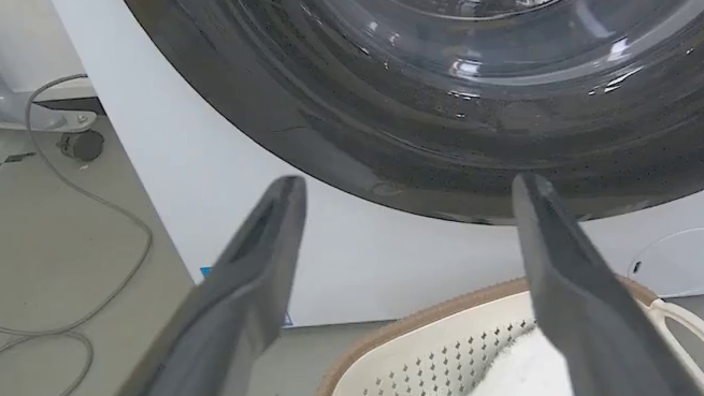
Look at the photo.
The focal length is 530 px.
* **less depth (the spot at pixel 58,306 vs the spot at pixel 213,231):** the spot at pixel 213,231
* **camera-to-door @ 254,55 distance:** 13 inches
